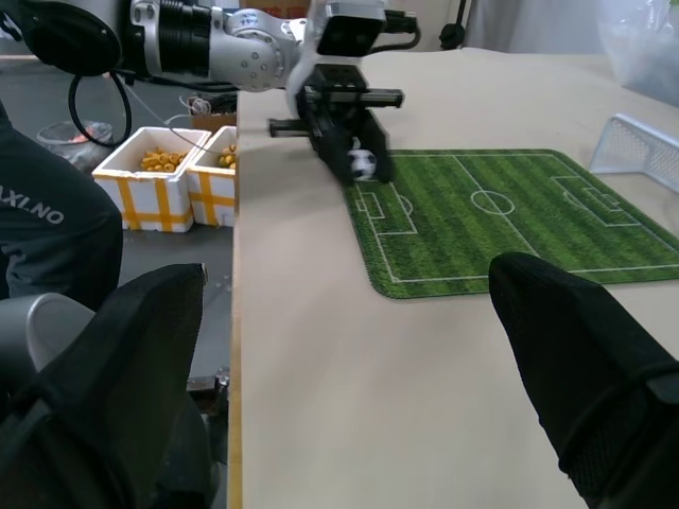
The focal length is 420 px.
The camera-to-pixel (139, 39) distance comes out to 0.312m.
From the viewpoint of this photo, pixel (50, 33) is 0.282m away.
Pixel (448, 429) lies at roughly 0.168m from the camera.
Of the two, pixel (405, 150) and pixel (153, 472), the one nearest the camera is pixel (153, 472).
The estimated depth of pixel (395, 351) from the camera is 0.199m.
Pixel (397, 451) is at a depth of 0.160m.
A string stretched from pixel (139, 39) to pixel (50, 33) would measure 0.057m.
